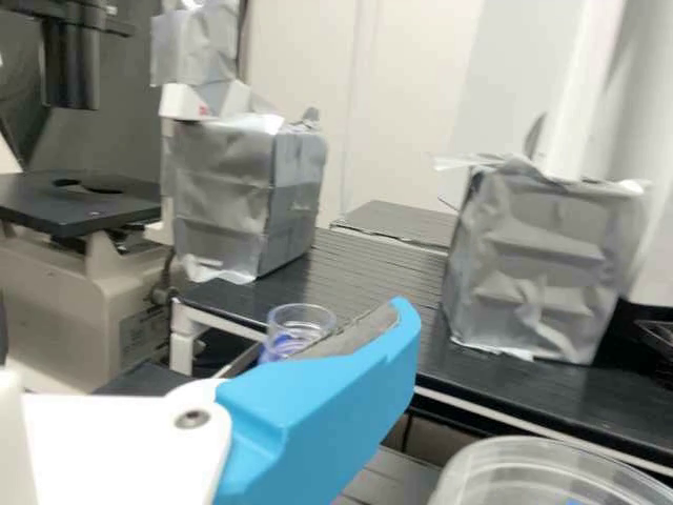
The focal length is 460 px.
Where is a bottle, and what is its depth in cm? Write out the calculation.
Location: (298, 322)
Opposite edges: (264, 344), (324, 307)
Span in pixels = sqrt((324 - 264)**2 + (344 - 307)**2) = 70 px
True span ~ 3.6 cm
Depth = focal length * true span / span in pixels = 460 * 3.6 / 70 = 23.7 cm
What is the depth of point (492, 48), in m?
0.509
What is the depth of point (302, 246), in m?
0.418
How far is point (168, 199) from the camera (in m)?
0.380
